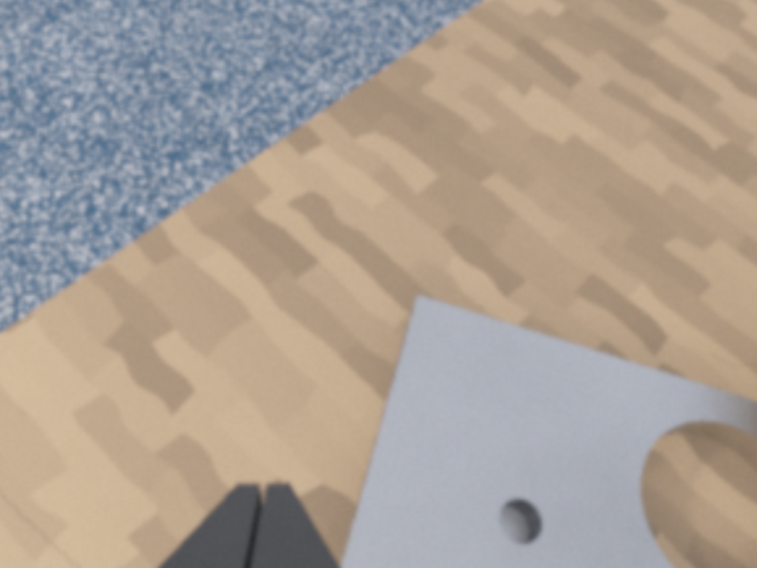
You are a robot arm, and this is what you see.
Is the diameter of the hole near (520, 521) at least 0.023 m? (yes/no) No
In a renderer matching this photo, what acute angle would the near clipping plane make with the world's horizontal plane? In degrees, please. 30
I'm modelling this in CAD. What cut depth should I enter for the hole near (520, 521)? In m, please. 0.011
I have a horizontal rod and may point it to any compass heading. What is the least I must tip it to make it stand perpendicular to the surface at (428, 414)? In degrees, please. 90
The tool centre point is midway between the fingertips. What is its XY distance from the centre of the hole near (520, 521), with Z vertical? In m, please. 0.070
